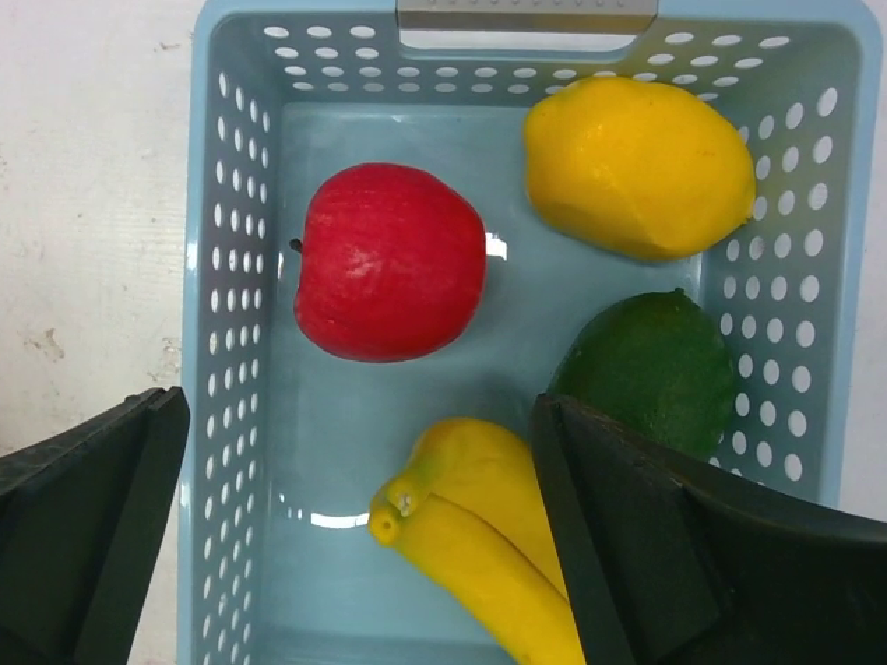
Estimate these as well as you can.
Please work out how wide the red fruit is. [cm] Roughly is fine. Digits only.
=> 7
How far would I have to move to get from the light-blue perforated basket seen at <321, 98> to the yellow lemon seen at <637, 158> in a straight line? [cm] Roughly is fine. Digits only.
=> 13
